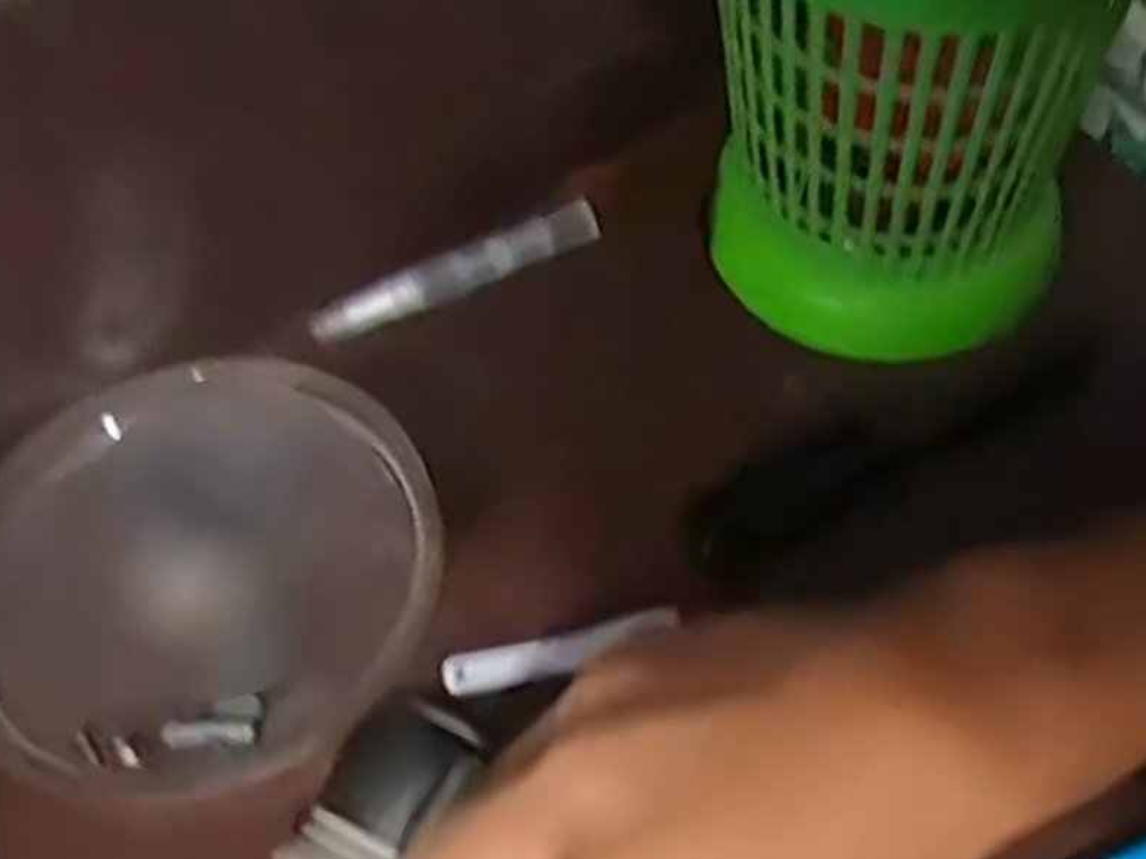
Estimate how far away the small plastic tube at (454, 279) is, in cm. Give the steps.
Edge pixels: (308, 336), (595, 216)
Physical size ≈ 10.0 cm
Apparent size = √((595 - 308)² + (336 - 216)²) = 311 px
Focal length ≈ 1140 px
Distance from the camera = focal length · physical size / apparent size = 1140 · 10.0 / 311 = 36.7 cm
